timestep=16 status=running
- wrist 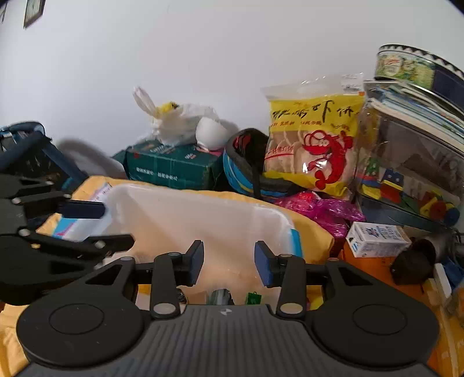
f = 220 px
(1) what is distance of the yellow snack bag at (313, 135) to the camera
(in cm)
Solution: 40.7 centimeters
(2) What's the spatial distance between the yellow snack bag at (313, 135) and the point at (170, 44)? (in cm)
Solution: 48.5 centimeters
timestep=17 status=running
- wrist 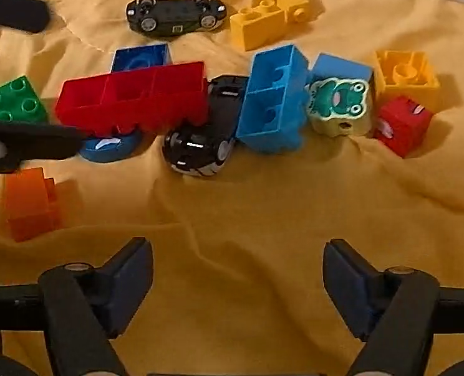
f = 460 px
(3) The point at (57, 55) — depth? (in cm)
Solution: 26.5 centimeters
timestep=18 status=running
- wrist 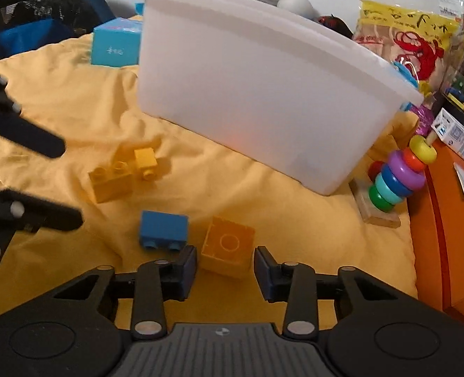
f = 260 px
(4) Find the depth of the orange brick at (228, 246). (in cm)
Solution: 15.5 centimeters
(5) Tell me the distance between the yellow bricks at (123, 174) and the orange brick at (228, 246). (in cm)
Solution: 8.8 centimeters
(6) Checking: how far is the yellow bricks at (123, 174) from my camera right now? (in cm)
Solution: 17.2 centimeters
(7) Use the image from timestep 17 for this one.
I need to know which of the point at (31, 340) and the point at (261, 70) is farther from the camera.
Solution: The point at (261, 70)
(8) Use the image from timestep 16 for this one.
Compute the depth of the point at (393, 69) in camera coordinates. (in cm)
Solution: 22.9 centimeters
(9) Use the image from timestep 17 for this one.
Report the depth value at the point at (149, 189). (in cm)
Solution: 20.3 centimeters
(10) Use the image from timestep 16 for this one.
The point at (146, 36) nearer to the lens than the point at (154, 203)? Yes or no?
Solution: No
